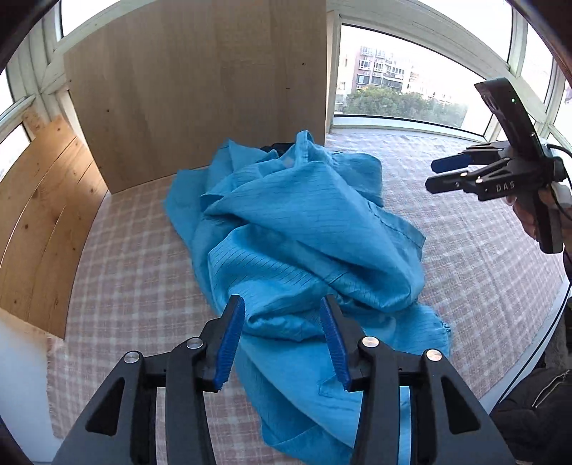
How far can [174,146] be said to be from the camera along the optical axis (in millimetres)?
395

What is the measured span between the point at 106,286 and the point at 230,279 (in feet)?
0.89

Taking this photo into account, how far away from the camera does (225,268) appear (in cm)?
20.9

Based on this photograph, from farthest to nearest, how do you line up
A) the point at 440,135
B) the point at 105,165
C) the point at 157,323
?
the point at 440,135 → the point at 105,165 → the point at 157,323

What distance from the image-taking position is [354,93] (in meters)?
0.48

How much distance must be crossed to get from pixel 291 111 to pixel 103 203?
49.6cm

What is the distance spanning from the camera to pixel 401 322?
0.23 metres

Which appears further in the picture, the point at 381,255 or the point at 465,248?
the point at 465,248

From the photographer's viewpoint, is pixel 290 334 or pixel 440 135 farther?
pixel 440 135

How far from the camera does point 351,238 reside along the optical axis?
0.19 meters

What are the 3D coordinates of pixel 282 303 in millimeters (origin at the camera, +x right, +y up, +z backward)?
(0, -52, -181)

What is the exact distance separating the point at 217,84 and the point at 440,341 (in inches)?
21.31

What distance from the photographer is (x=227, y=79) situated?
1.045ft

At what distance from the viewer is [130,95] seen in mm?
281

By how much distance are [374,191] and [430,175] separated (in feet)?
0.83

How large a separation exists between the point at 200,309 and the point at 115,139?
40.9 centimetres

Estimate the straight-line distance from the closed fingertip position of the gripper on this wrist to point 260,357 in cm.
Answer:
8.8

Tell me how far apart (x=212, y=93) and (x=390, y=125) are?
0.50 meters

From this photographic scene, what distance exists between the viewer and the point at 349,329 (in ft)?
0.27

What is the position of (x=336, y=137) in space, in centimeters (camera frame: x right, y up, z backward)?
(13.1, 25.4, -48.7)

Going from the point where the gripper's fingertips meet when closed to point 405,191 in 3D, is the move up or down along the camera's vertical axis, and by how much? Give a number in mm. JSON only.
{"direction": "up", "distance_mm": 132}

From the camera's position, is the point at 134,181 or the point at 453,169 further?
the point at 134,181

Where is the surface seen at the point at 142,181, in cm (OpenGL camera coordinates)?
(-33.1, 14.1, -43.0)

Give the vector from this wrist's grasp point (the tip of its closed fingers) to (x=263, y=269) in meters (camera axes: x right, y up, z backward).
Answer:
(-0.018, 0.009, -0.073)

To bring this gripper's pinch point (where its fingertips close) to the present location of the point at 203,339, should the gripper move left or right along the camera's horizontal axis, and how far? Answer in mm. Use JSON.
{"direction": "left", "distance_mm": 30}

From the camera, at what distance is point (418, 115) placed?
550 mm

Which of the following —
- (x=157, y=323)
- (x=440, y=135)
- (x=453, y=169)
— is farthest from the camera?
(x=440, y=135)
